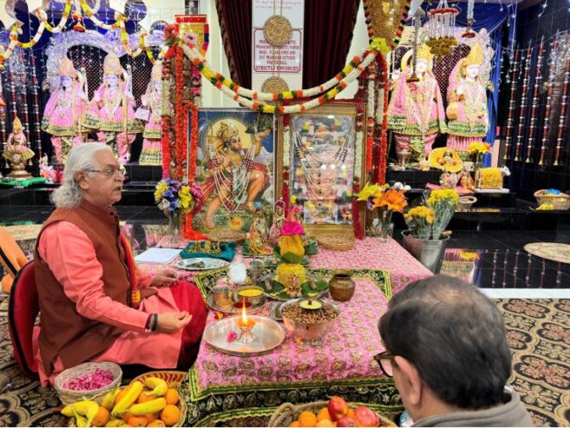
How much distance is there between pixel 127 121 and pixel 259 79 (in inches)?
262

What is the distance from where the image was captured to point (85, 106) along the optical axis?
10.5m

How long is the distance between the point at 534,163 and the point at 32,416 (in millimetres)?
9927

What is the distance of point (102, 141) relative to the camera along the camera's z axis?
10.4 metres

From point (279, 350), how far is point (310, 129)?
2.34m

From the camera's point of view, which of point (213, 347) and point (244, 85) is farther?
point (244, 85)

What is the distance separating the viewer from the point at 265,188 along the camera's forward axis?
400 cm

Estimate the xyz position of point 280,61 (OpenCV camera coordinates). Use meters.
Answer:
(-0.04, -1.53, 4.59)

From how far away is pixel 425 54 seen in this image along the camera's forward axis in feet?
30.6

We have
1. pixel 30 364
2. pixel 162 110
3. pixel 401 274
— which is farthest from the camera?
pixel 162 110

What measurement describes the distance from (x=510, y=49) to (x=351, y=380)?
9936 millimetres

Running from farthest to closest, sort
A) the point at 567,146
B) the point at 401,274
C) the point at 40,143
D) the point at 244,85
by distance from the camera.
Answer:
1. the point at 40,143
2. the point at 567,146
3. the point at 244,85
4. the point at 401,274

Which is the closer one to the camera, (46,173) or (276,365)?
(276,365)

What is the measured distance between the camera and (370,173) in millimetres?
4089

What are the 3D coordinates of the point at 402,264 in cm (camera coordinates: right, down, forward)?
(86, 37, 335)

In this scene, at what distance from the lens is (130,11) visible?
28.8 ft

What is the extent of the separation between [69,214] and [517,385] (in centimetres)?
279

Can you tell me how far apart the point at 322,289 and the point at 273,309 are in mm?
379

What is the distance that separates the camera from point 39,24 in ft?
34.4

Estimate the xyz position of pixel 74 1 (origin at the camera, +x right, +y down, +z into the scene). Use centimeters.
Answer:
(-374, -379, 815)

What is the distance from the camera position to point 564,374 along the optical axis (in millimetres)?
3010

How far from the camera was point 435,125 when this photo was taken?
32.1ft

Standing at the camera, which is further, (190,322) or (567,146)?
(567,146)
